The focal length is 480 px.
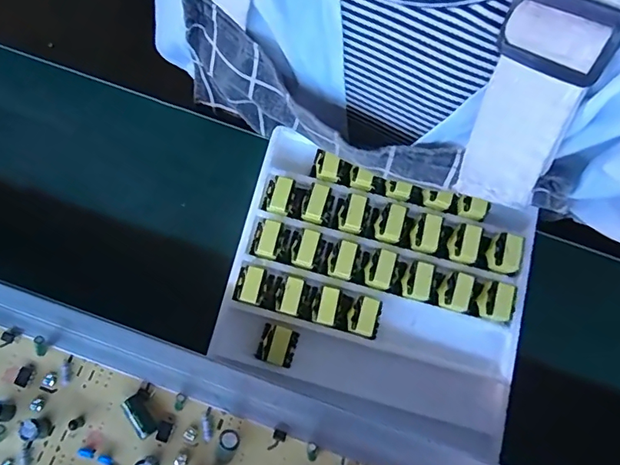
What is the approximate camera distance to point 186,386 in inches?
9.71

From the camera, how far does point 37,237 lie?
0.316m

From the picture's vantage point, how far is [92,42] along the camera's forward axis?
1.221 meters

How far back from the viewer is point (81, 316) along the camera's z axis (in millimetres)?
251

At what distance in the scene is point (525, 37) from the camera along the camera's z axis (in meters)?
0.178

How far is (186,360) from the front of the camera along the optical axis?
0.253 metres

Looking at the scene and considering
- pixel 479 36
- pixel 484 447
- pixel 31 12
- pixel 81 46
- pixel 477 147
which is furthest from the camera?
pixel 81 46

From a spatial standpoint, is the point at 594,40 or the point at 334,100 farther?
the point at 334,100

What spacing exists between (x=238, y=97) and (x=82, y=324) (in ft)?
0.558

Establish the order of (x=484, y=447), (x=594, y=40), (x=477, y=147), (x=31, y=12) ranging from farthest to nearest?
(x=31, y=12), (x=484, y=447), (x=477, y=147), (x=594, y=40)

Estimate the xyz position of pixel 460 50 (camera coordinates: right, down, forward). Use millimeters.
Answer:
(62, -76, 207)

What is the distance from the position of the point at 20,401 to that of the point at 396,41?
25.5 centimetres

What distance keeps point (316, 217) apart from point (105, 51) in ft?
3.965

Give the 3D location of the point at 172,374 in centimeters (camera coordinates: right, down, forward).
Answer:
(-7.3, 7.5, 24.7)

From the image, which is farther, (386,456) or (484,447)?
(484,447)

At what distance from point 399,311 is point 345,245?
0.057 meters

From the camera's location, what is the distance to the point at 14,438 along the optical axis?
22.5 cm

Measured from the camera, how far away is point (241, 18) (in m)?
0.240

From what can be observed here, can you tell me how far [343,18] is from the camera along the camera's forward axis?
22.2 cm

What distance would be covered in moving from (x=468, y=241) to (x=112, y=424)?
0.232 m

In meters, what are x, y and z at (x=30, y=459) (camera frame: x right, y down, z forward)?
(-0.138, 0.112, 0.223)

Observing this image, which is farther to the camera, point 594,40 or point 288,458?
point 288,458
